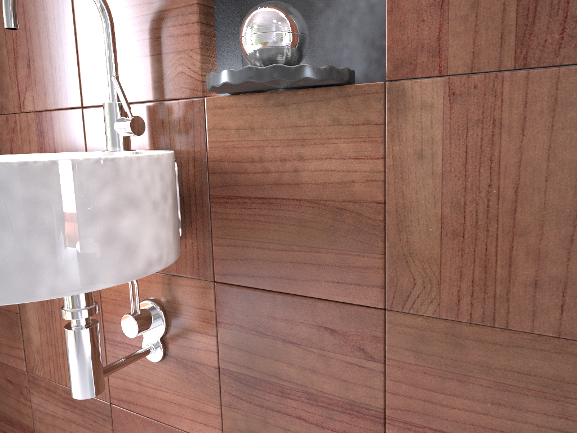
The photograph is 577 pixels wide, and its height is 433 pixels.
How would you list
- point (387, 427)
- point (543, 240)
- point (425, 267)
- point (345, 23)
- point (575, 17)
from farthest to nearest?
1. point (345, 23)
2. point (387, 427)
3. point (425, 267)
4. point (543, 240)
5. point (575, 17)

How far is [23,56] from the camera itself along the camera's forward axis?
3.51 ft

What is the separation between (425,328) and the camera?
0.69m

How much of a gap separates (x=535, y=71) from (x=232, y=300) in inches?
22.4

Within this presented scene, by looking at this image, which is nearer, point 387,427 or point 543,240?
point 543,240

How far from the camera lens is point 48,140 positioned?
3.51 ft

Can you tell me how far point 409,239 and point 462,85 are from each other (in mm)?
210

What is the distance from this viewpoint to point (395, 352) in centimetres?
72

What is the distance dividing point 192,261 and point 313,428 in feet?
1.15

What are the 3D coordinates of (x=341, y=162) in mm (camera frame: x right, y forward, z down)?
(76, 716, -78)

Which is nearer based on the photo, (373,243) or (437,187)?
(437,187)

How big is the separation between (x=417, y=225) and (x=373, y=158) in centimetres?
11

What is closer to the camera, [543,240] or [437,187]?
[543,240]

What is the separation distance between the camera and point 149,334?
0.98 meters

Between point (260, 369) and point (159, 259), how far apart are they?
0.28 m

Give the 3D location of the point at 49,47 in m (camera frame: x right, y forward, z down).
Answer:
(-0.49, 1.02, -0.35)

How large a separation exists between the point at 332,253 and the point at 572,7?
1.39 feet

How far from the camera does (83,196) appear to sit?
1.99 ft

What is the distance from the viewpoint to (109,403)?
1.10 m

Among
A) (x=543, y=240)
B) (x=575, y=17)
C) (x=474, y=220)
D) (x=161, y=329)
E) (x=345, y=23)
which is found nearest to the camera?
(x=575, y=17)

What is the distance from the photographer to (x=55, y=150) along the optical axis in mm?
1061

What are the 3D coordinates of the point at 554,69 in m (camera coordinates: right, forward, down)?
(0.30, 0.56, -0.16)

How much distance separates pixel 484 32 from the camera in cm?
59
